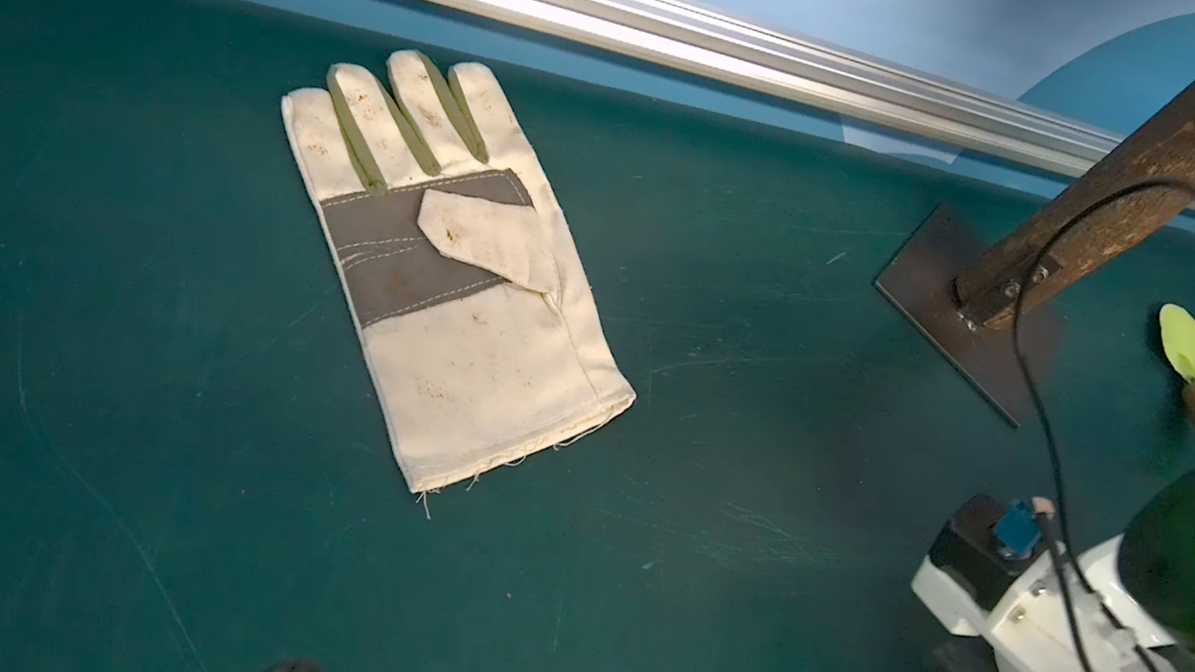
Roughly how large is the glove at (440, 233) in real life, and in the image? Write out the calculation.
True span ≈ 22.1 cm
Opposite edges: (386, 92), (526, 455)
Span in the image = √((526 − 386)² + (455 − 92)²) = 389 px
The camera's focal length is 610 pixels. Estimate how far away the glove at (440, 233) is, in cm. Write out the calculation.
Depth = focal length × true span / span in the image = 610 × 22.1 / 389 = 34.7 cm
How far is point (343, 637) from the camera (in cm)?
24.9
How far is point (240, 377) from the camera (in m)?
0.280
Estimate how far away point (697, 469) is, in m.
0.332
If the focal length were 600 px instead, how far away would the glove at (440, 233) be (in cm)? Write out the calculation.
Depth = focal length × true span / span in the image = 600 × 22.1 / 389 = 34.1 cm
